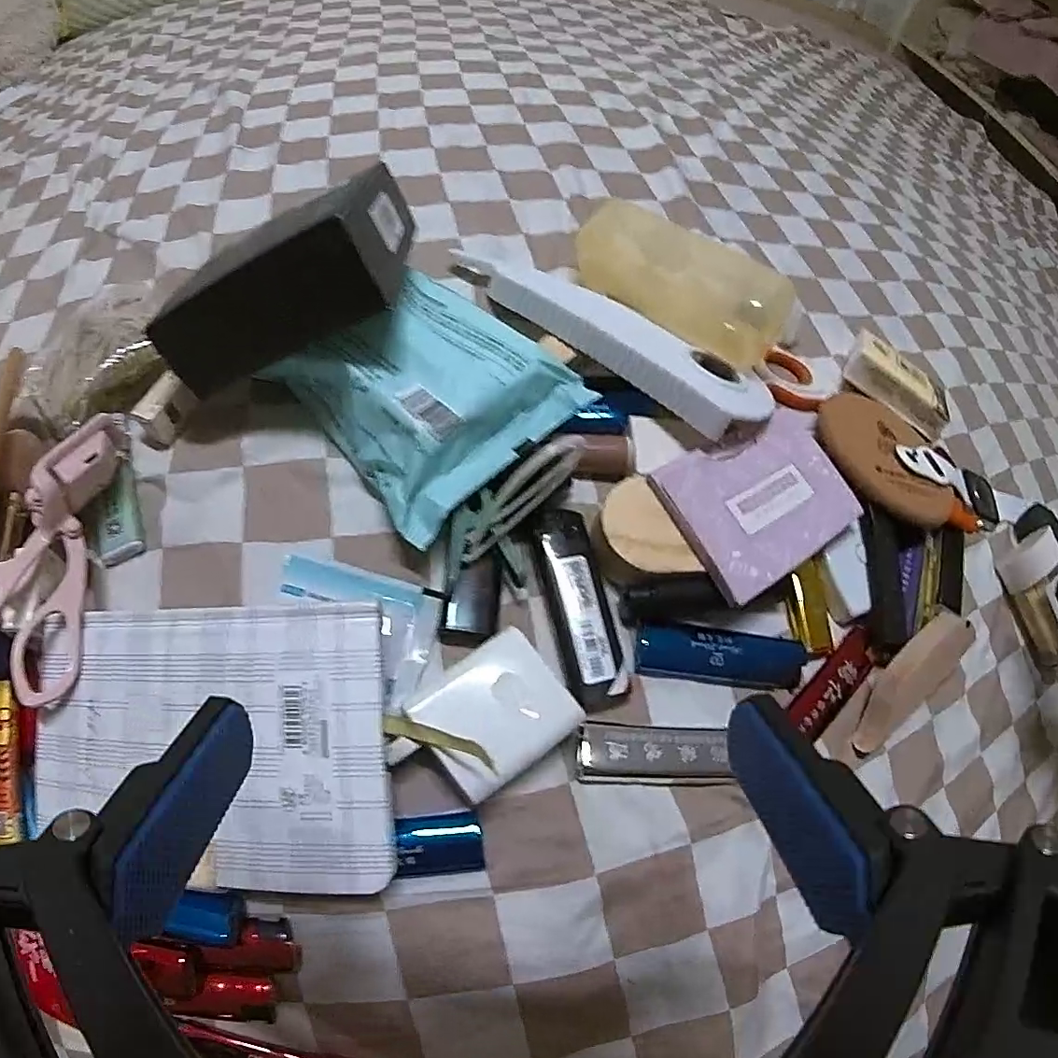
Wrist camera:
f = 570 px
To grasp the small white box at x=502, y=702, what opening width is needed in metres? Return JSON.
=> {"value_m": 0.050}
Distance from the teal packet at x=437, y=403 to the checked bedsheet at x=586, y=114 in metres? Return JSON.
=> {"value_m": 0.375}
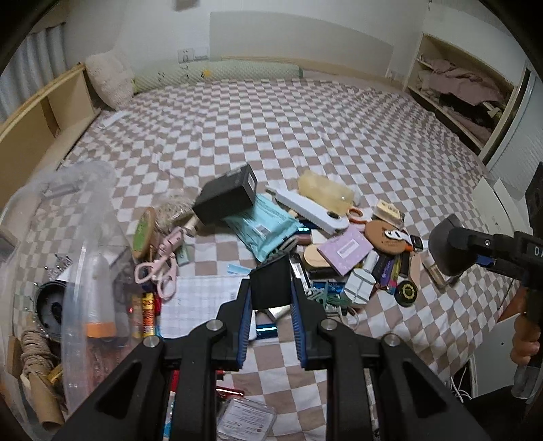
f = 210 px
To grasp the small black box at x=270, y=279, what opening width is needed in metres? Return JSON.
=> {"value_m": 0.023}
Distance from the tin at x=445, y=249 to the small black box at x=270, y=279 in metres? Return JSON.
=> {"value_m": 0.157}
